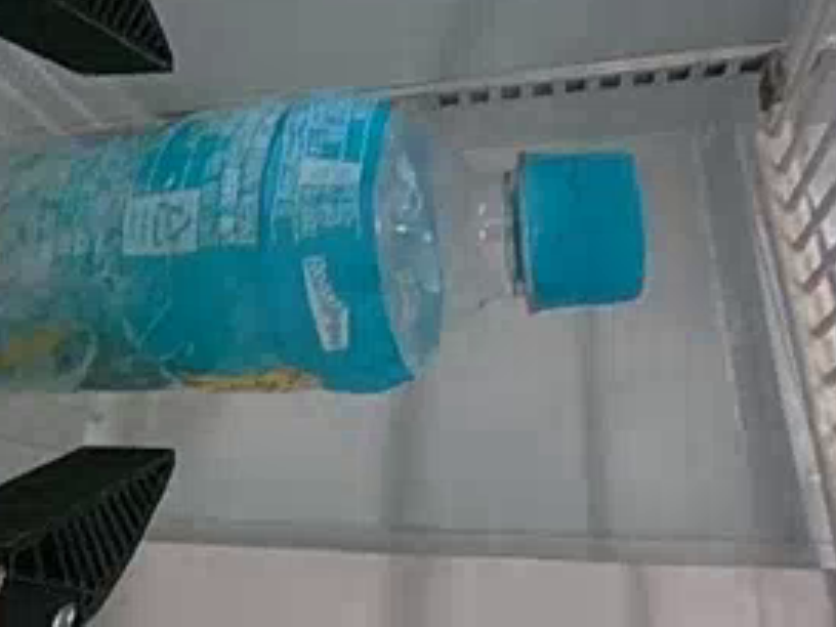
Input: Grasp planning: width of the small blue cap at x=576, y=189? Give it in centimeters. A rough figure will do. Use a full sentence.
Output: A gripper closing on the small blue cap at x=576, y=189 needs an opening of about 2 centimeters.
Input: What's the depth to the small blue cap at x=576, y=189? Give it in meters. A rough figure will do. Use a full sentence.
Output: Seen from the camera, the small blue cap at x=576, y=189 lies at a depth of 0.12 meters.
